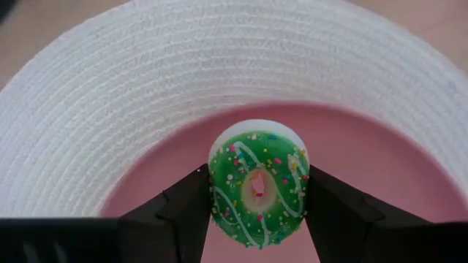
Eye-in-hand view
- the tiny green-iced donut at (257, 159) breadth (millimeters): 37
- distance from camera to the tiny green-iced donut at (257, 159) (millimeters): 87
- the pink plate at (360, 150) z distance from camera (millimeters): 121
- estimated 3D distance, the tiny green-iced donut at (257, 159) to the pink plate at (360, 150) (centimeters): 6.5
